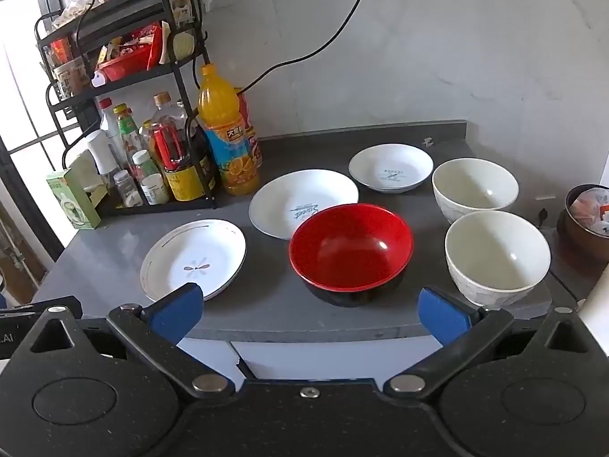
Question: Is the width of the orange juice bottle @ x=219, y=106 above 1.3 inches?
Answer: Yes.

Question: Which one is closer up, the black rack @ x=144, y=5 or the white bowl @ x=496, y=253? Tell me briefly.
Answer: Closer: the white bowl

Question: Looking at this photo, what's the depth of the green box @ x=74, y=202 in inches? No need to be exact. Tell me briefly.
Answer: Estimated at 27 inches.

